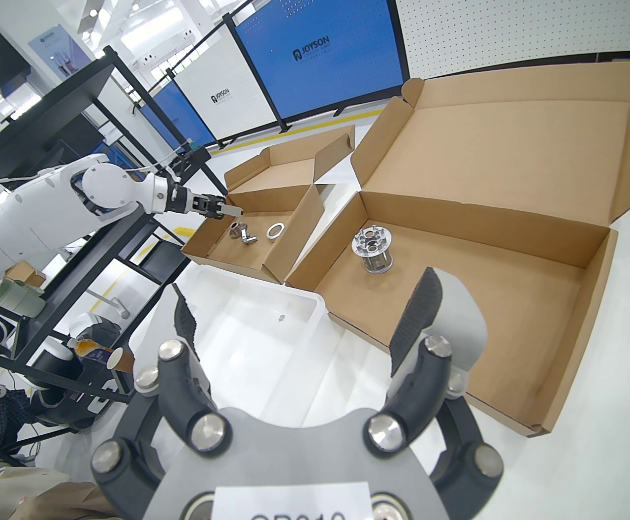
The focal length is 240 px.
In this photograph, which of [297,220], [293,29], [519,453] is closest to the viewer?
[519,453]

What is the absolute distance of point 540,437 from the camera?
19.0 centimetres

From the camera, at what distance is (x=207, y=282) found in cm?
55.7

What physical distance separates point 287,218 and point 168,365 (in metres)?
0.516

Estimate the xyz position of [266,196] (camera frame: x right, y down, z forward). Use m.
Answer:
(-0.112, -0.148, 0.590)

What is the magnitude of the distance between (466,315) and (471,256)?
0.928 feet

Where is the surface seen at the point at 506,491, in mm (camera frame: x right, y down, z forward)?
(165, 199, 178)

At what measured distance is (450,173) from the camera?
32.3 centimetres

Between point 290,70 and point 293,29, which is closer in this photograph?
point 293,29

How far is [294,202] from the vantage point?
21.91 inches

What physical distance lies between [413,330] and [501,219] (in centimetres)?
27.4

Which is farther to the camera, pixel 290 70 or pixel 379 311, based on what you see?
pixel 290 70

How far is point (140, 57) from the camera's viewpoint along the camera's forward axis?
2908 millimetres

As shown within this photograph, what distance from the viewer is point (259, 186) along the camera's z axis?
638 millimetres

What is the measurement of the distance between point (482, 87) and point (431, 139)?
114 millimetres

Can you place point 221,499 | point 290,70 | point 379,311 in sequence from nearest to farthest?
point 221,499 < point 379,311 < point 290,70

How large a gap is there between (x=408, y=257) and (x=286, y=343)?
22.8cm

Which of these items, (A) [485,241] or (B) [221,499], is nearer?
(B) [221,499]

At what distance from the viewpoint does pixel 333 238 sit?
15.68 inches

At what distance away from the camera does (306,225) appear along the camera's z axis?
1.576 feet

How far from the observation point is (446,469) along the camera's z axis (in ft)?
0.204

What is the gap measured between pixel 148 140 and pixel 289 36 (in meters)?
2.476

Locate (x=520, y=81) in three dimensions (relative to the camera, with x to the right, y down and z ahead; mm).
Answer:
(307, -256, 313)
